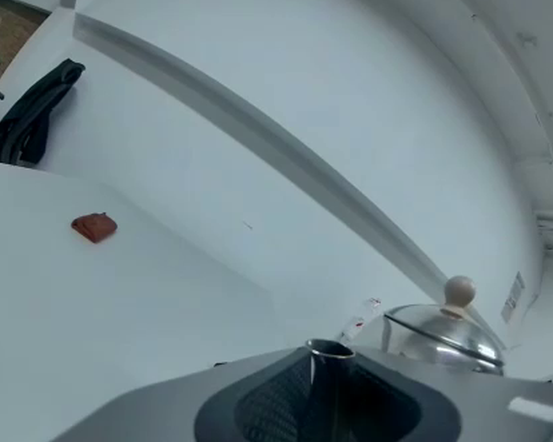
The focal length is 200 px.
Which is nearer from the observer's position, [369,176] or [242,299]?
[242,299]

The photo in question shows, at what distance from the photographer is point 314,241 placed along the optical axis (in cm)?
112.7

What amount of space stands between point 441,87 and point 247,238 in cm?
176.7

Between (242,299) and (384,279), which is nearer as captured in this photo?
(242,299)

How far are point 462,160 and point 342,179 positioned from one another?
3.377ft

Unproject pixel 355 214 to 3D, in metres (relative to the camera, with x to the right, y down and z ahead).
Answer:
(0.471, -0.049, 1.148)

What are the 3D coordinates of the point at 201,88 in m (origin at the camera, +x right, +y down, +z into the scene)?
(-0.463, -0.770, 1.115)

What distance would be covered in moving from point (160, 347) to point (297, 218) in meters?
0.91

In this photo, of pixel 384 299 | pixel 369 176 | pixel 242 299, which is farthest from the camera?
pixel 384 299

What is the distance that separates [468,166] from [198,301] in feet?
6.06

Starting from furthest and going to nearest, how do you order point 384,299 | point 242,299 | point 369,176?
point 384,299, point 369,176, point 242,299

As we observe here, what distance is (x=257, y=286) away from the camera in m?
1.04

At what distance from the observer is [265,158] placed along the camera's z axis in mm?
1126

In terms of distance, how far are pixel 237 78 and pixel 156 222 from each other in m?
0.83

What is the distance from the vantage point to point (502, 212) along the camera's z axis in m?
1.12

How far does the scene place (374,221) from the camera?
44.89 inches

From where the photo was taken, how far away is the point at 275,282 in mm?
1105

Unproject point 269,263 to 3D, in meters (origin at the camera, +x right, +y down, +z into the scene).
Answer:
(-0.045, 0.233, 1.107)

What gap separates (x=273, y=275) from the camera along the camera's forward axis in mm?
1106

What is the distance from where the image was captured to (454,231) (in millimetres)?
1055

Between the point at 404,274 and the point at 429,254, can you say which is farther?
the point at 404,274

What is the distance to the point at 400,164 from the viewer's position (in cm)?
103.2

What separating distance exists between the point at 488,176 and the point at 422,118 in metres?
0.84
